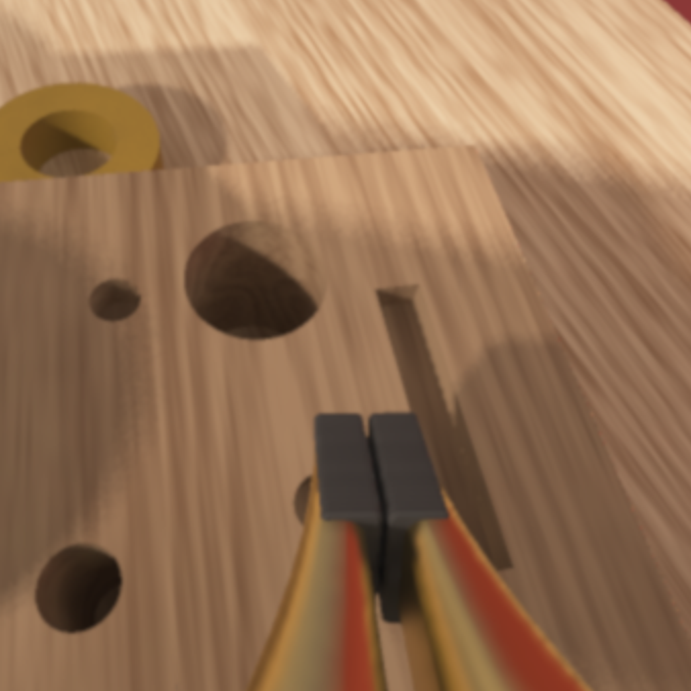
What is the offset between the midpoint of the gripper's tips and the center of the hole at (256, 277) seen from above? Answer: 5.6cm
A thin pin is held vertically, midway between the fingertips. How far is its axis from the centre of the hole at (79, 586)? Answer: 5.3cm
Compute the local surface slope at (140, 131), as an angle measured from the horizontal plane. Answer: 0 degrees
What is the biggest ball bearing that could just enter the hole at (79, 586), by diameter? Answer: 1.5cm
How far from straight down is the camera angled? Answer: 29 degrees
